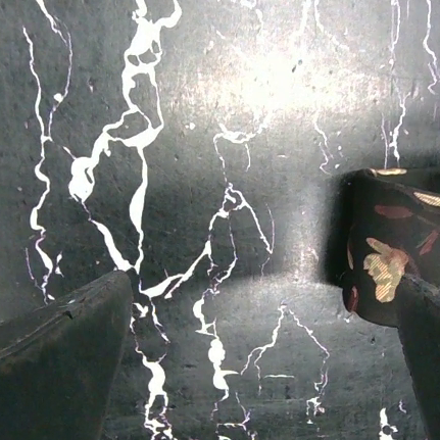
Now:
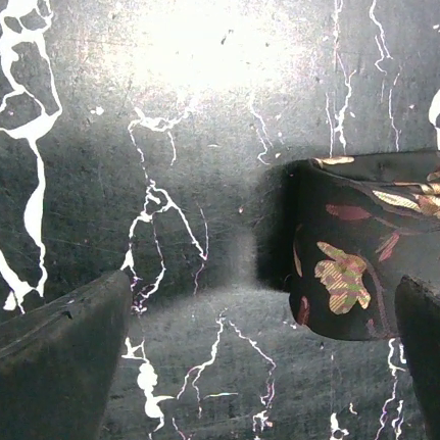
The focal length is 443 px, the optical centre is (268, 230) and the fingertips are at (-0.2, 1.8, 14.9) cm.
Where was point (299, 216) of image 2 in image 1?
[353, 218]
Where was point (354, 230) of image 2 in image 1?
[398, 227]
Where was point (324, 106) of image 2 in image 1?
[379, 124]
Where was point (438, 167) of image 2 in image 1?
out of view
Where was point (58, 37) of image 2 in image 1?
[165, 68]
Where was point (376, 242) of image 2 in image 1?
[417, 238]
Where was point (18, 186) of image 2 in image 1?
[127, 183]
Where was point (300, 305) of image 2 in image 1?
[350, 295]
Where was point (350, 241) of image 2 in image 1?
[394, 237]
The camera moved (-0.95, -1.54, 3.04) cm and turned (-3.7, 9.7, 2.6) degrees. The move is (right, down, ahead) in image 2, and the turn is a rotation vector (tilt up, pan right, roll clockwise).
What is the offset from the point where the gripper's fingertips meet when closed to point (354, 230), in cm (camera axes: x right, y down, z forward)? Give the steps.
In image 1: (398, 227)
Lens distortion: small
With the camera's turn undone = (398, 227) rotated by (3.7, -9.7, -2.6) degrees = (319, 195)
Parallax in x = 319 − 354 = -35 px
Pixels from centre = 319 − 268 = 51 px
Depth = (focal length × move right − pixels from centre × move ahead) ÷ parallax = (443 × (-0.95) − 51 × 3.04) ÷ (-35) = (-420.85 − 155.04) ÷ (-35) = -575.89 ÷ (-35) = 16.5 cm
Right of the camera = (x − centre x) × depth ÷ focal length = (354 − 268) × 16.5 ÷ 443 = 3.2 cm
Down from the camera = (y − centre y) × depth ÷ focal length = (230 − 230) × 16.5 ÷ 443 = 0.0 cm
Offset = (right, down, depth) − fingertips = (3.2, 0.0, 16.5) − (-0.2, 1.8, 14.9) = (3.4, -1.8, 1.6) cm
Between the fingers? no
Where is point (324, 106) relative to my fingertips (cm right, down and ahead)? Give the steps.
In image 1: (379, 124)
Lens distortion: small
With the camera's turn undone = (379, 124) rotated by (3.7, -9.7, -2.6) degrees = (298, 93)
Parallax in x = 298 − 324 = -26 px
Pixels from centre = 298 − 268 = 30 px
Depth = (focal length × move right − pixels from centre × move ahead) ÷ parallax = (443 × (-0.95) − 30 × 3.04) ÷ (-26) = (-420.85 − 91.2) ÷ (-26) = -512.05 ÷ (-26) = 19.7 cm
Right of the camera = (x − centre x) × depth ÷ focal length = (324 − 268) × 19.7 ÷ 443 = 2.5 cm
Down from the camera = (y − centre y) × depth ÷ focal length = (106 − 230) × 19.7 ÷ 443 = -5.5 cm
Offset = (right, down, depth) − fingertips = (2.5, -5.5, 19.7) − (-0.2, 1.8, 14.9) = (2.7, -7.3, 4.8) cm
Between the fingers? no
